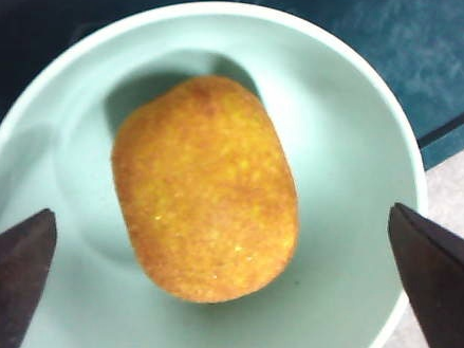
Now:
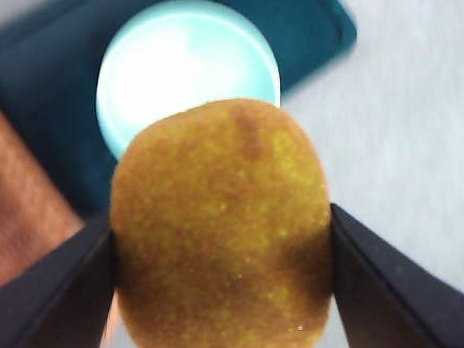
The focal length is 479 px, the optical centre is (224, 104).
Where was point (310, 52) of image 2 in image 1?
[457, 102]
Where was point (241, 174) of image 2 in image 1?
moved
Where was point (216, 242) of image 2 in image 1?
moved
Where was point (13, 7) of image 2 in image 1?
out of view
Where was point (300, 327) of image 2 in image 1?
moved
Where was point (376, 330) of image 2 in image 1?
on the gripper
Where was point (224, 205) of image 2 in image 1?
moved
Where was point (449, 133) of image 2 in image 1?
out of view
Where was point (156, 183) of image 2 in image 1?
moved
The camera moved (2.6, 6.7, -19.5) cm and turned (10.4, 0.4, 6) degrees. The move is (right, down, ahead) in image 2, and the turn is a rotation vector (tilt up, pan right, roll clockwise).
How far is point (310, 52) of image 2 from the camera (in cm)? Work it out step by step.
Same point in image 1: (457, 102)
Lens distortion: small
With the camera's turn undone = (457, 102) rotated by (-10.4, -0.4, -6) degrees = (459, 165)
Shift in x = 459 - 310 = 149 px
Pixels from centre = 459 - 224 = 235 px
Depth = (focal length * move right - pixels from centre * move ahead) / shift = (479 * 2.6 - 235 * (-19.5)) / 149 = (1245.4 - (-4582.5)) / 149 = 5827.9 / 149 = 39.1 cm
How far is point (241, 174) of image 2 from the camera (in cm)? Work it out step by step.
Same point in image 1: it moved, so can't triangulate
Depth by eye ~ 10.4 cm
